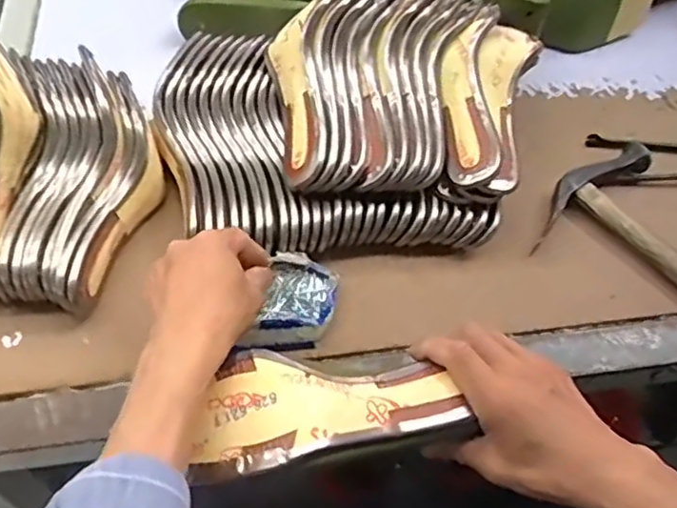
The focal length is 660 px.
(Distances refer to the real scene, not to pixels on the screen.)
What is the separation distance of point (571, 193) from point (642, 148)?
0.087 m

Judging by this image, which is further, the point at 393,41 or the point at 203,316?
the point at 393,41

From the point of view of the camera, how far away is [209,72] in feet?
1.914

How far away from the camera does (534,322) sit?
528mm

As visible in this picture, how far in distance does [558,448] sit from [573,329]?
0.157 meters

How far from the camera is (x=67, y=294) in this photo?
49.0cm

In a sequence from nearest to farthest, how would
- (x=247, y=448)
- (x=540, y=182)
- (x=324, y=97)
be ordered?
1. (x=247, y=448)
2. (x=324, y=97)
3. (x=540, y=182)

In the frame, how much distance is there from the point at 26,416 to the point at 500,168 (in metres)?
0.407

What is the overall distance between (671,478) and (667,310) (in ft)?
0.587

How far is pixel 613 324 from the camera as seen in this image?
0.527 meters

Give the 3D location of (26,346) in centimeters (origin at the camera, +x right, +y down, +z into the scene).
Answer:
(-24.3, 7.2, 50.5)

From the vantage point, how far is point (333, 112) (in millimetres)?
548

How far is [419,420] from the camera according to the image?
16.11 inches

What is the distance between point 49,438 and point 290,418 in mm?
206

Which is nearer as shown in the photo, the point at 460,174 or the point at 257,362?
the point at 257,362

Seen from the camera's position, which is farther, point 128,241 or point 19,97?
point 128,241

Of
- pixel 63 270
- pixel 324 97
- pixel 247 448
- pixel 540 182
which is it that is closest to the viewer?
pixel 247 448

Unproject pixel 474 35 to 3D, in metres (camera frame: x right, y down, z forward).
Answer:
(0.120, -0.192, 0.577)

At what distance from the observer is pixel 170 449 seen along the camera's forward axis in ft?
1.098

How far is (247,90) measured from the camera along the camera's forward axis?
1.915ft

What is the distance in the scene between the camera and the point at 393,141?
0.543m

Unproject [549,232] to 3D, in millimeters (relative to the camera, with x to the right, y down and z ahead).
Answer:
(185, -19, 579)

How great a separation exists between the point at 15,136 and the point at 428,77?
0.343 meters
